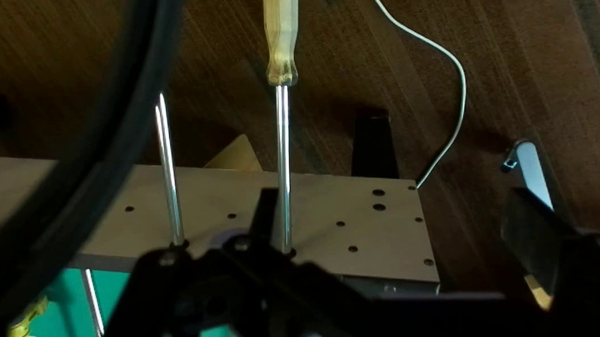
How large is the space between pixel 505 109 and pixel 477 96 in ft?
0.321

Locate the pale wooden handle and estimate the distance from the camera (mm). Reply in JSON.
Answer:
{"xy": [280, 23], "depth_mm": 429}

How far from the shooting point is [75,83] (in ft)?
4.645

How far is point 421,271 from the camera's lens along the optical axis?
52.7 cm

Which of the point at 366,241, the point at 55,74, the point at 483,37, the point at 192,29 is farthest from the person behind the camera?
the point at 55,74

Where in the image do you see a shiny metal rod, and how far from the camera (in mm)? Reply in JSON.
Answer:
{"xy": [283, 149], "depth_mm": 489}

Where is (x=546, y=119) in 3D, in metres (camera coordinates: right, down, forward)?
(0.774, -0.155, 1.279)

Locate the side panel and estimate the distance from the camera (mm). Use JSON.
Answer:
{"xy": [326, 196], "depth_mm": 715}

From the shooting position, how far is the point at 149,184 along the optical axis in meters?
0.758

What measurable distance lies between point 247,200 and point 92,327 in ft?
1.294

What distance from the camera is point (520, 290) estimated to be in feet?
5.068

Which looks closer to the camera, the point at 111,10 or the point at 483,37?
the point at 483,37

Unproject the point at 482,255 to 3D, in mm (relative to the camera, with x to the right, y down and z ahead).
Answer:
(669, 320, 1507)

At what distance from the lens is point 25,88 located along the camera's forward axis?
4.734ft

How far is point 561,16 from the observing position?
1155 millimetres

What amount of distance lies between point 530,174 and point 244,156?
890mm

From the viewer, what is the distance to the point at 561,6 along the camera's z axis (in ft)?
3.758

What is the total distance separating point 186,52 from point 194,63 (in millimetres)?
42

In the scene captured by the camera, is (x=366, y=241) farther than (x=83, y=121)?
No

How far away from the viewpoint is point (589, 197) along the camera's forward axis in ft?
4.471
